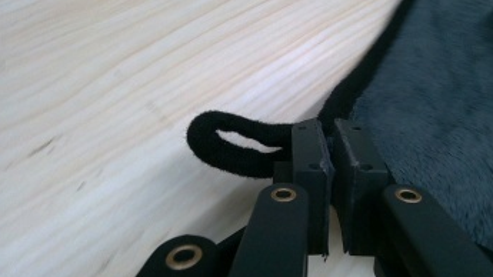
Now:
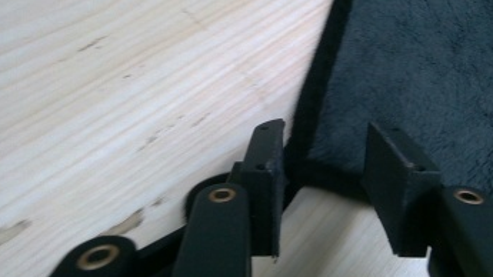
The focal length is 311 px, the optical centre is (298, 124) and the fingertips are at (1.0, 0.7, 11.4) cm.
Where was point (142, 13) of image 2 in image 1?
[103, 108]
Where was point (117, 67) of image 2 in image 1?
[70, 175]
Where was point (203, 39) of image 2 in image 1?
[168, 139]
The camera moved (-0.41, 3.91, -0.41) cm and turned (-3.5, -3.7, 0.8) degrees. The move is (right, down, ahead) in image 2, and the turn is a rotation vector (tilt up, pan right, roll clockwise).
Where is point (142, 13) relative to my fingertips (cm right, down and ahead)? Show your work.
Same point in image 1: (103, 108)
Lens distortion: small
With the camera's turn undone = (103, 108) rotated by (3.5, 3.7, -0.8) degrees = (129, 92)
Disparity in y = 92 - 13 = 79 px
Pixels from centre = 92 - 124 = -32 px
Depth = (focal length · move down - pixels from centre · move ahead) / disparity = (311 · 3.91 - (-32) · (-0.41)) / 79 = (1216.01 - 13.12) / 79 = 1202.89 / 79 = 15.2 cm
Right of the camera = (x - centre x) · depth / focal length = (142 - 298) · 15.2 / 311 = -7.6 cm
Down from the camera = (y - centre y) · depth / focal length = (13 - 124) · 15.2 / 311 = -5.4 cm
Offset = (right, down, depth) - fingertips = (-7.6, -5.4, 15.2) - (1.0, 0.7, 11.4) = (-8.6, -6.1, 3.8) cm
Between the fingers? no
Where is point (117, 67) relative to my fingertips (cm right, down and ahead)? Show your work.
Same point in image 1: (70, 175)
Lens distortion: small
With the camera's turn undone = (70, 175) rotated by (3.5, 3.7, -0.8) degrees = (102, 157)
Disparity in y = 157 - 67 = 90 px
Pixels from centre = 157 - 124 = 33 px
Depth = (focal length · move down - pixels from centre · move ahead) / disparity = (311 · 3.91 - 33 · (-0.41)) / 90 = (1216.01 - (-13.53)) / 90 = 1229.54 / 90 = 13.7 cm
Right of the camera = (x - centre x) · depth / focal length = (117 - 298) · 13.7 / 311 = -8.0 cm
Down from the camera = (y - centre y) · depth / focal length = (67 - 124) · 13.7 / 311 = -2.5 cm
Offset = (right, down, depth) - fingertips = (-8.0, -2.5, 13.7) - (1.0, 0.7, 11.4) = (-9.0, -3.2, 2.3) cm
Between the fingers? no
